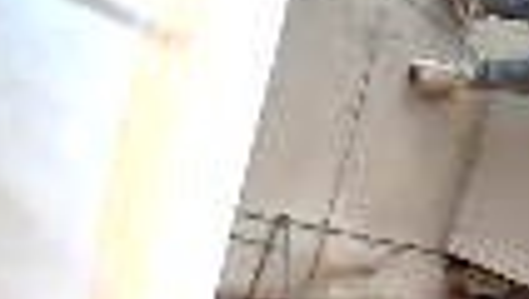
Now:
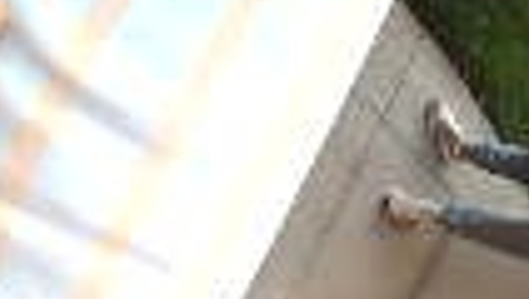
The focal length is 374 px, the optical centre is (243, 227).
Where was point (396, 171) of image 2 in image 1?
[416, 39]
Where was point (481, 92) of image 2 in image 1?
out of view
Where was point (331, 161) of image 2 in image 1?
[341, 38]
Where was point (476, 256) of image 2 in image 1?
[524, 111]
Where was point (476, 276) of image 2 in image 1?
[525, 140]
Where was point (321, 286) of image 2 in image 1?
[366, 178]
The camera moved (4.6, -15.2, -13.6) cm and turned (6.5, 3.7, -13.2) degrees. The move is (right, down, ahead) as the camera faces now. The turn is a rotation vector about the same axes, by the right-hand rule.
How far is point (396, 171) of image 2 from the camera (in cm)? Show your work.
Match in image 1: (416, 39)
Lens distortion: too large to triangulate
Estimated depth ~ 132.5 cm
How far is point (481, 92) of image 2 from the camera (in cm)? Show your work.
Match in image 1: out of view, so can't triangulate
Estimated depth ~ 138.4 cm
